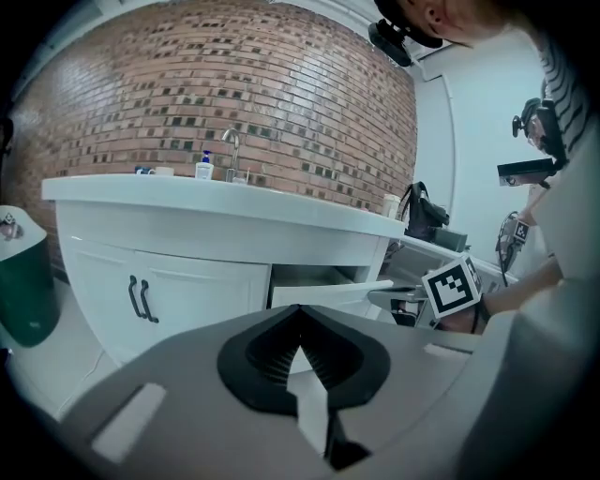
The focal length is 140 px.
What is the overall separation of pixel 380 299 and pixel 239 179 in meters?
0.646

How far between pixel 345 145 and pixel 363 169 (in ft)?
0.638

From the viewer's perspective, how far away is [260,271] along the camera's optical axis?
0.281 meters

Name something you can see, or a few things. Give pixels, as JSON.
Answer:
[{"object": "drawer", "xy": [328, 287]}]

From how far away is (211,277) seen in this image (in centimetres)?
25.2

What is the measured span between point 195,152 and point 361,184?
953 millimetres

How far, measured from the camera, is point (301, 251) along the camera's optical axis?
0.293 metres

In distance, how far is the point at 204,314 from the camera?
267 millimetres

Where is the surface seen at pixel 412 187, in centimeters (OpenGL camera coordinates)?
(64.5, 29.2, -65.8)

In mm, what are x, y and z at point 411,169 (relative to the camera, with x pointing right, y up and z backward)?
(979, 609, -988)

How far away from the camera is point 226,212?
0.200m

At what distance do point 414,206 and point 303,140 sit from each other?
0.711 metres

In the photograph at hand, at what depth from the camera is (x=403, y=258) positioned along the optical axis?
3.453 feet

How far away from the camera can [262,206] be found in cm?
21.6

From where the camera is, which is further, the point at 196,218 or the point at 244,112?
the point at 244,112

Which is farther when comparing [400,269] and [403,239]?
[400,269]

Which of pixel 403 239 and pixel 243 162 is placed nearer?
pixel 403 239

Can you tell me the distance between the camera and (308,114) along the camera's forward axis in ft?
2.057
